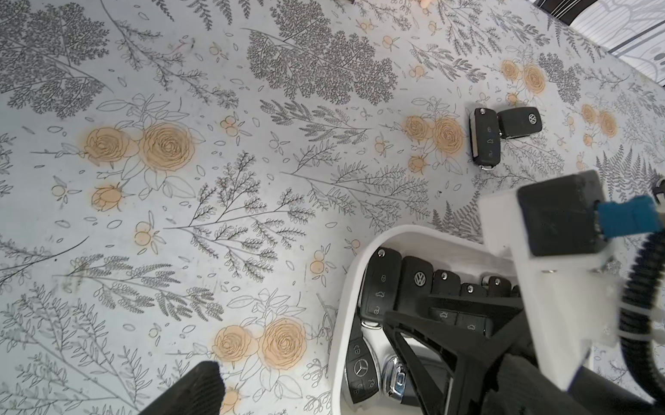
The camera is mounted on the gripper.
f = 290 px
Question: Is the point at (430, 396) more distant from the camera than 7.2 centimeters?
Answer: Yes

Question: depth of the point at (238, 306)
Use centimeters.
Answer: Around 25.0 centimeters

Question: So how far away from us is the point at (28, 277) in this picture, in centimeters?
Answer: Around 22.2 centimeters

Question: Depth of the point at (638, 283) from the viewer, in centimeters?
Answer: Around 10.8 centimeters

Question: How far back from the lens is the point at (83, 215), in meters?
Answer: Around 0.235 meters

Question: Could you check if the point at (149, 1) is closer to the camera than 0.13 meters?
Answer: No

